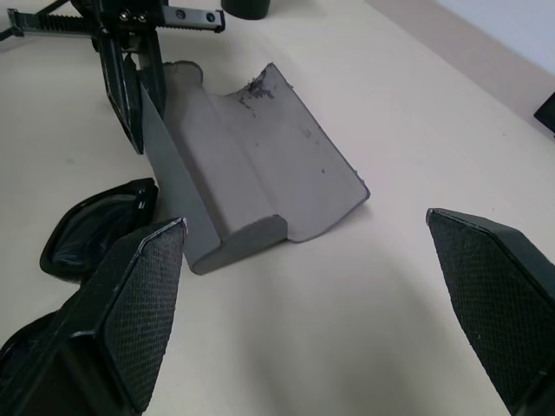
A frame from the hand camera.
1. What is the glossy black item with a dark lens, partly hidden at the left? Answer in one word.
Sunglasses
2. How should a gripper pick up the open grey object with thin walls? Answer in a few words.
Gently pinch one thin edge.
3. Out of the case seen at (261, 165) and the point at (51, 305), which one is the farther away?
case seen at (261, 165)
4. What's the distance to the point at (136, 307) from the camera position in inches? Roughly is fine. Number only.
3
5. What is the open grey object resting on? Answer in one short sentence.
It is resting on a pale, flat surface.
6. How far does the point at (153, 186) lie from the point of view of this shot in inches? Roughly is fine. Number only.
8
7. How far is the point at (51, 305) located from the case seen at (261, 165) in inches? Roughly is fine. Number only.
6
